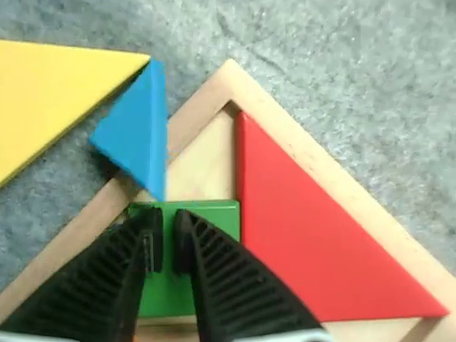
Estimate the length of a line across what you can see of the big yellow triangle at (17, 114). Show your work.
Physical size: about 4.1 cm
Edges: (11, 178), (24, 42)
Size in the image = sqrt((24 - 11)^2 + (178 - 42)^2) = 137 px
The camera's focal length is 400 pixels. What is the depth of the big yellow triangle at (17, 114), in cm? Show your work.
Distance from the camera = focal length * physical size / size in the image = 400 * 4.1 / 137 = 12.0 cm
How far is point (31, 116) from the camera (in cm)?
12.0
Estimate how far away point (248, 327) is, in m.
0.078
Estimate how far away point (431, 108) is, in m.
0.139
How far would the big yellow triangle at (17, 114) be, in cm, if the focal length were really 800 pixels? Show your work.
Distance from the camera = focal length * physical size / size in the image = 800 * 4.1 / 137 = 23.9 cm
